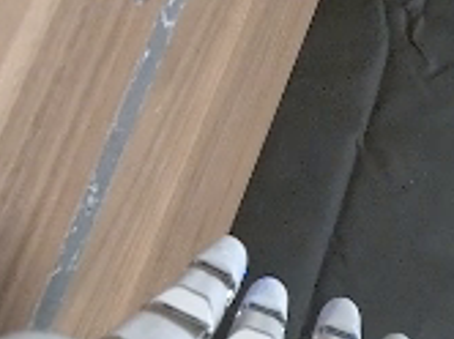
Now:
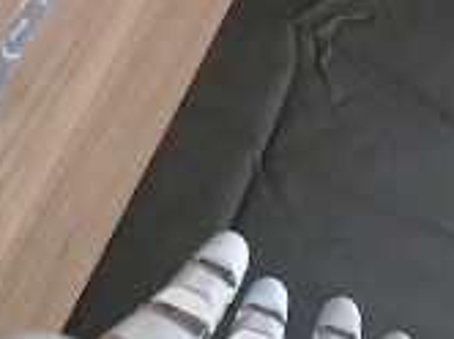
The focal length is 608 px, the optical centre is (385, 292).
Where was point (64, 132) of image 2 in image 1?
[202, 109]
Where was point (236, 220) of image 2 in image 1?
[346, 198]
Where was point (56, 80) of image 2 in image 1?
[198, 54]
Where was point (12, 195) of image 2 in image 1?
[164, 170]
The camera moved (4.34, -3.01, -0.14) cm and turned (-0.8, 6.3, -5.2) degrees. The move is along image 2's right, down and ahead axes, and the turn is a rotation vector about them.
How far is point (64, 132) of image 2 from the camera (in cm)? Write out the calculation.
Match in image 1: (202, 109)
Lens distortion: small, but non-square pixels can throw off triangulation
Estimated depth ≈ 32.6 cm
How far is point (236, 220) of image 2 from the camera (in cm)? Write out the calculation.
Match in image 1: (346, 198)
Lens distortion: small, but non-square pixels can throw off triangulation
Estimated depth ≈ 51.3 cm
